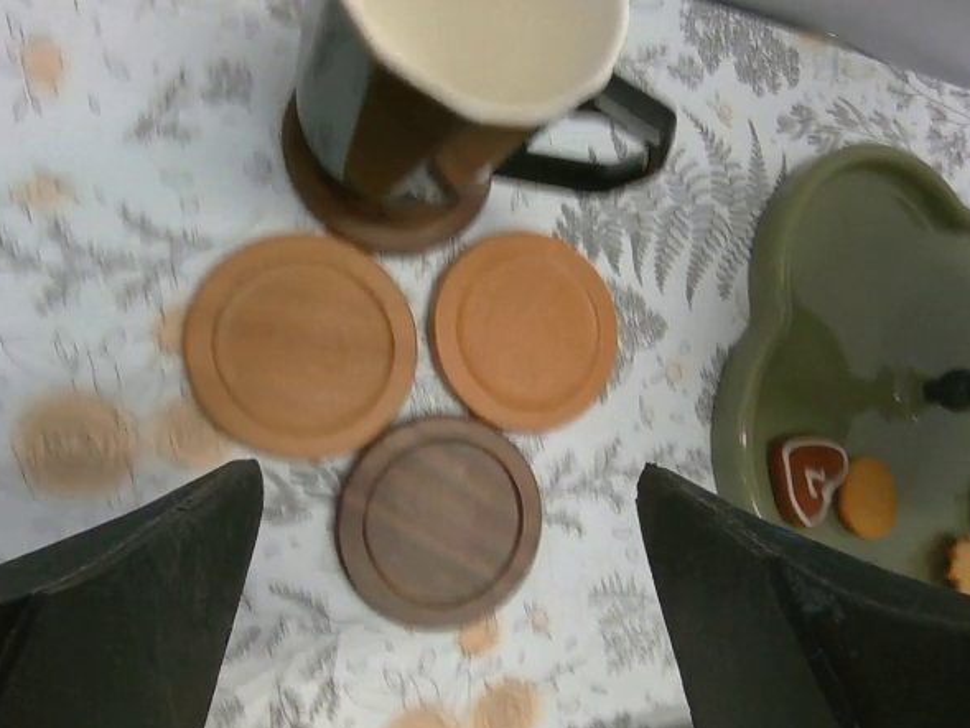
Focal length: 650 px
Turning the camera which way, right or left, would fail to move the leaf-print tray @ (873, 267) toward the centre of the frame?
left

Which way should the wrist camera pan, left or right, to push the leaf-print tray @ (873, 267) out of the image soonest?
left

